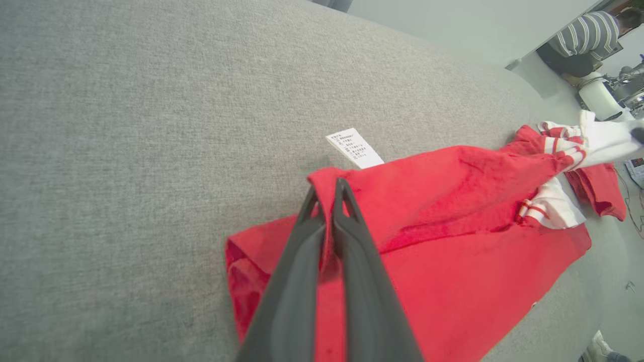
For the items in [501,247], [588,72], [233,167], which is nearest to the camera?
[233,167]

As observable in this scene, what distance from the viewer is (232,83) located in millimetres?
169

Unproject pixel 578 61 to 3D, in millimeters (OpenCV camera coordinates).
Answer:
(2230, -995, 2016)

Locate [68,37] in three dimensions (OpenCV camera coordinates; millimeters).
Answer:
(-152, -82, 135)

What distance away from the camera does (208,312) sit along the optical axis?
4.54 inches

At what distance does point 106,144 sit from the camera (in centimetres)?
12.2

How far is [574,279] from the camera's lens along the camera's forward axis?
0.28 m

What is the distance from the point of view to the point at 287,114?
0.586 ft

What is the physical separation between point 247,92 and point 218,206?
0.277 feet

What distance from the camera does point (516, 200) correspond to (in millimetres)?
250

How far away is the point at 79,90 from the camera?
0.13 m

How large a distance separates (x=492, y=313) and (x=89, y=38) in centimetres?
34.3

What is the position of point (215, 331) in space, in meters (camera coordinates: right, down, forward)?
(-0.051, 0.075, 0.114)

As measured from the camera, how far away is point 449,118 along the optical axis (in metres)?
0.27

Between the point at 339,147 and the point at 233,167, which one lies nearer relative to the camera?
the point at 233,167

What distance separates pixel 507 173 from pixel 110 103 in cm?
29.3

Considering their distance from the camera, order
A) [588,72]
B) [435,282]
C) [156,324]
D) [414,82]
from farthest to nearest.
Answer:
[588,72] > [414,82] > [435,282] > [156,324]

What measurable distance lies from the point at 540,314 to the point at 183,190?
1.066 feet

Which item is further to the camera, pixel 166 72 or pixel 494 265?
pixel 494 265

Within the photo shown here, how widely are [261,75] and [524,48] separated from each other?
1172mm

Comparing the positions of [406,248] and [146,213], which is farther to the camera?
[406,248]

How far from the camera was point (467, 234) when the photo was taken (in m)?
0.21
